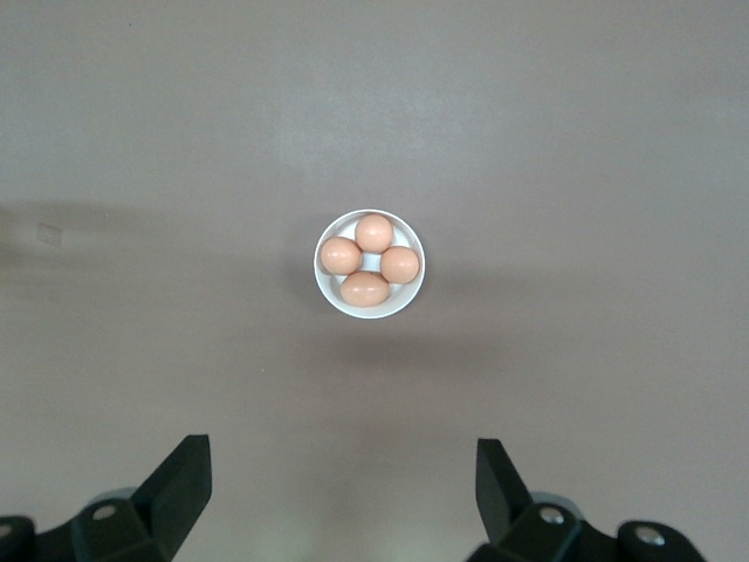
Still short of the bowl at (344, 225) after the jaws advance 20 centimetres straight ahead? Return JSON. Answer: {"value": true}
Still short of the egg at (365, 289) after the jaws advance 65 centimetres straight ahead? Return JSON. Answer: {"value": false}
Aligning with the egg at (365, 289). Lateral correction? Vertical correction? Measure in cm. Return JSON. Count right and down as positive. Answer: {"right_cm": 0.1, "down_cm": -1.4}
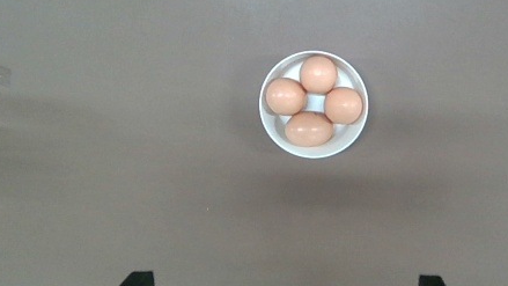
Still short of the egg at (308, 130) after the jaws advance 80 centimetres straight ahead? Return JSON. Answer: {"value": false}
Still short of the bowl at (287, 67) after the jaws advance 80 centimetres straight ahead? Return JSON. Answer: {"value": false}
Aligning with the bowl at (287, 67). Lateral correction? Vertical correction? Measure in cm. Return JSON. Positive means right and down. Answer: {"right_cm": -2.2, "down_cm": -7.9}
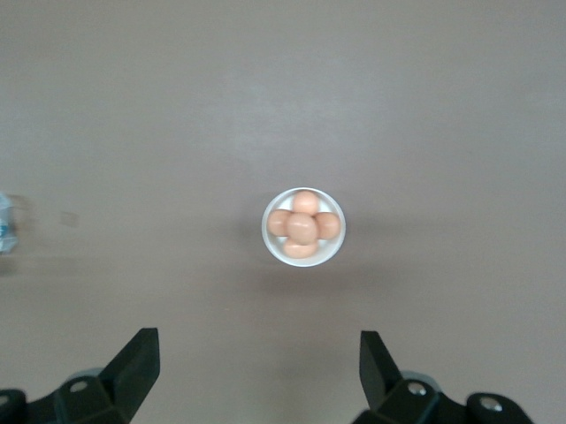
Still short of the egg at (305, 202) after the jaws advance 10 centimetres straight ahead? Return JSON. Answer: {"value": true}
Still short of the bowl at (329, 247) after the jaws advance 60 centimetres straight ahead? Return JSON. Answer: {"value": false}
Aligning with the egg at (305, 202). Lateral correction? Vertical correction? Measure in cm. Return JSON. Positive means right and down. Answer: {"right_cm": 4.3, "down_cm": -3.6}
